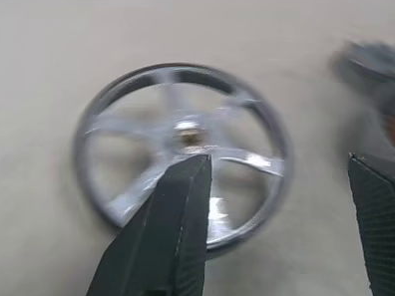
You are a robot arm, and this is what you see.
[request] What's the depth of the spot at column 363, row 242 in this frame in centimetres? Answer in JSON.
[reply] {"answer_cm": 9.1}
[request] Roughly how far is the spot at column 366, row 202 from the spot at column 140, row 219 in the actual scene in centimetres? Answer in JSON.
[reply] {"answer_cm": 5.0}
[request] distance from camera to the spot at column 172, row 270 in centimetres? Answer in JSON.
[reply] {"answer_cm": 6.3}
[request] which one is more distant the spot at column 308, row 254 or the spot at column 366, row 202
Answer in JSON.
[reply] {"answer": "spot at column 308, row 254"}
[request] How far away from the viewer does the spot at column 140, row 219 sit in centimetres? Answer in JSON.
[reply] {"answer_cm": 7.3}
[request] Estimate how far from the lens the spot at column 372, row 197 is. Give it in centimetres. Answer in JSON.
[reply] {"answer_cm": 8.2}
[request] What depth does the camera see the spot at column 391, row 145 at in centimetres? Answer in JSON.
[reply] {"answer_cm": 16.6}
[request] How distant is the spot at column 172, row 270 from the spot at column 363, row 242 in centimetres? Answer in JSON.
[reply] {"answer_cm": 5.1}
